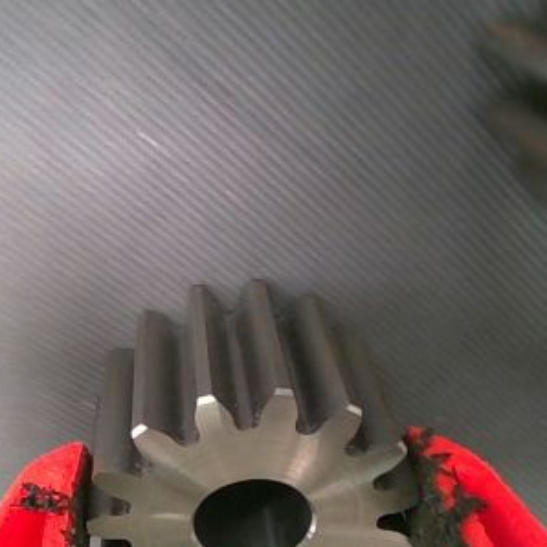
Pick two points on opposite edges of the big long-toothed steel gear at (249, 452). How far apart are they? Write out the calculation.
True span ~ 3.6 cm
Opposite edges: (94, 448), (403, 457)
Span in the image = sqrt((403 - 94)**2 + (457 - 448)**2) = 309 px
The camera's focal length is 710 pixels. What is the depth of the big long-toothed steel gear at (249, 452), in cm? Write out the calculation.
Depth = focal length * true span / span in the image = 710 * 3.6 / 309 = 8.3 cm
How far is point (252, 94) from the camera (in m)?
0.089
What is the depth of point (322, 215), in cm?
9.8
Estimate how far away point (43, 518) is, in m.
0.077
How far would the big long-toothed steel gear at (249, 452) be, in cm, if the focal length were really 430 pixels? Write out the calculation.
Depth = focal length * true span / span in the image = 430 * 3.6 / 309 = 5.0 cm
